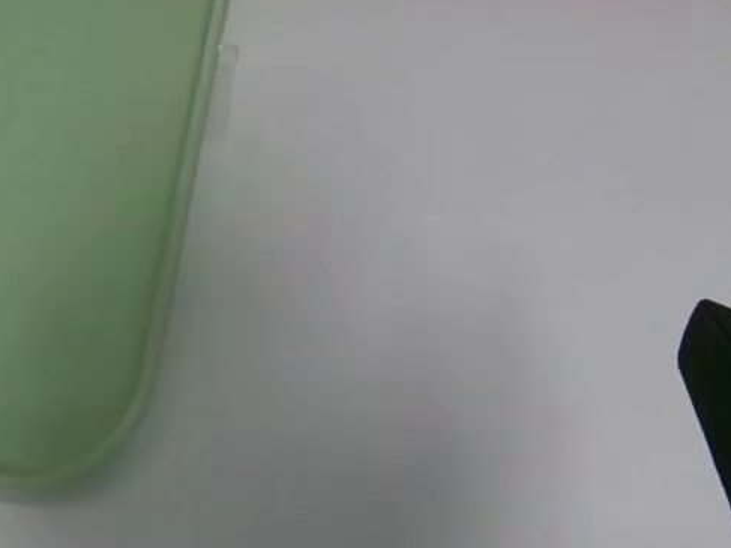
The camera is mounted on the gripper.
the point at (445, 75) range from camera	0.289 m.
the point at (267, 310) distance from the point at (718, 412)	0.168 m.
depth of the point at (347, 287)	0.268 m.
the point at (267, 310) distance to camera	0.266 m.
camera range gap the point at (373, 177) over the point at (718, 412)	0.167 m.
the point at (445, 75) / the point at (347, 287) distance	0.069 m.
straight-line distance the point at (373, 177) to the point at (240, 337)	0.058 m.
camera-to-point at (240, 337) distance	0.264 m.
